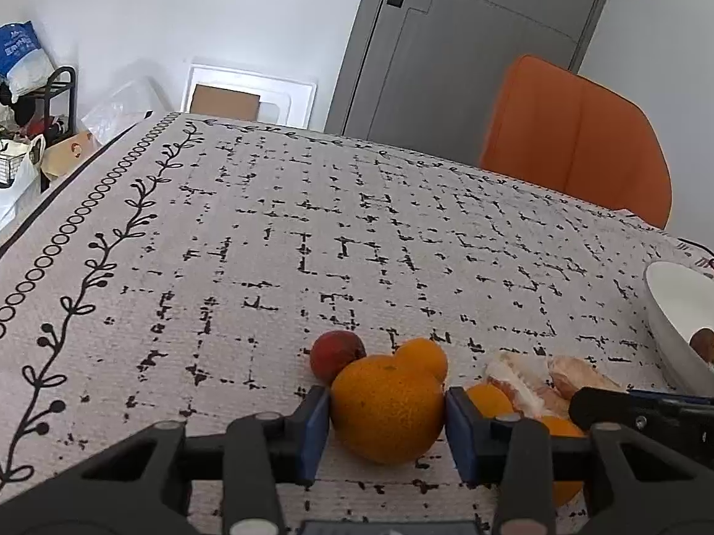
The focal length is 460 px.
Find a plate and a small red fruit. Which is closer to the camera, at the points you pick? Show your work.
Plate: pixel (684, 301), depth ≈ 33.9 cm
Small red fruit: pixel (337, 348), depth ≈ 17.9 cm
Depths: 17.9 < 33.9
Closer: small red fruit
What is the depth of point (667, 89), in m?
1.137
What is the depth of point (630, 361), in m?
0.272
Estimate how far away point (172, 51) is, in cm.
133.1
